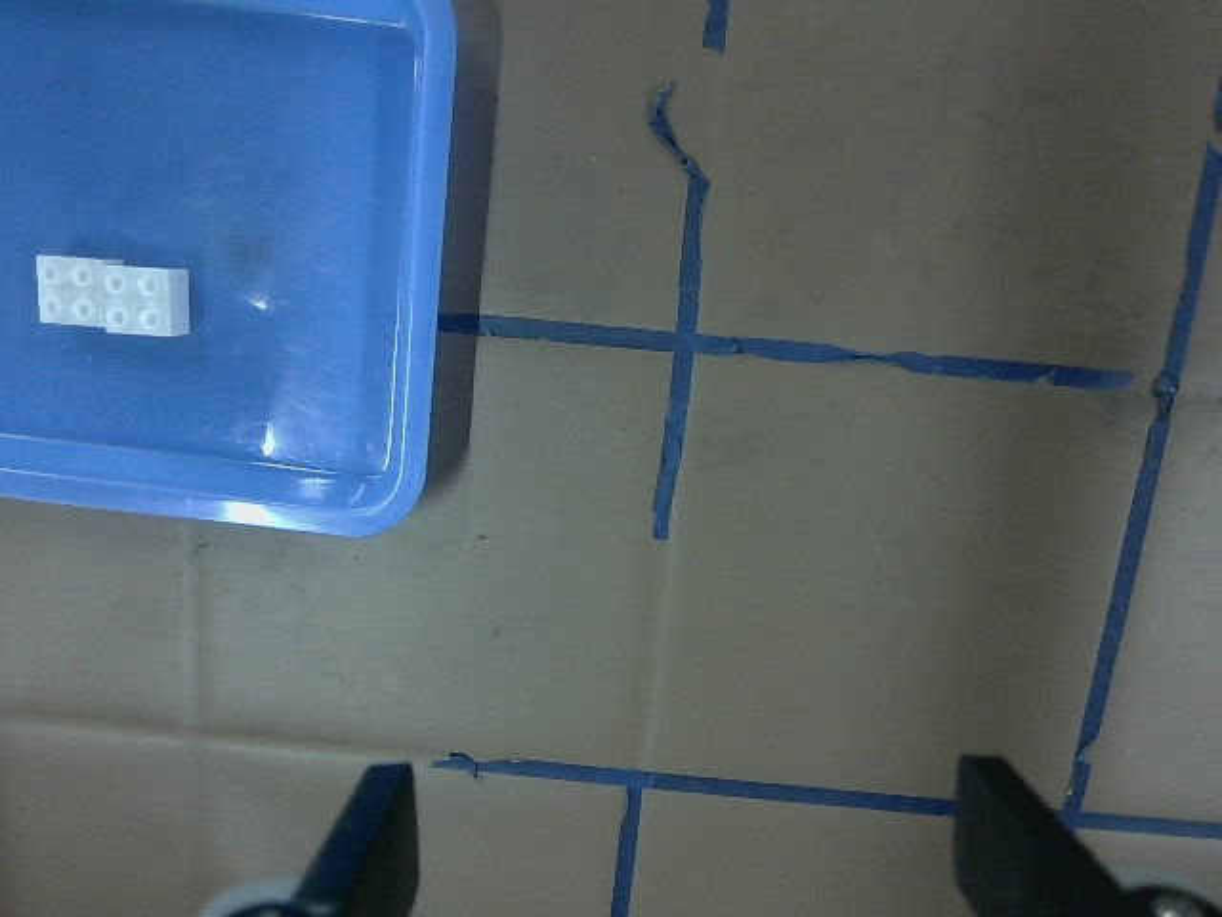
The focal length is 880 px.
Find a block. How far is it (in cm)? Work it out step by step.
Position in the image: (146, 300)
Opposite edges: (146, 268), (146, 335)
Span in pixels = 335 − 268 = 67 px
Physical span ≈ 3.1 cm
Distance from the camera = focal length × physical span ÷ span in pixels = 880 × 3.1 ÷ 67 = 40.7 cm
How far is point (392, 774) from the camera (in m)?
0.138
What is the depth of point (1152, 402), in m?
0.432
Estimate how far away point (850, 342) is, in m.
0.430
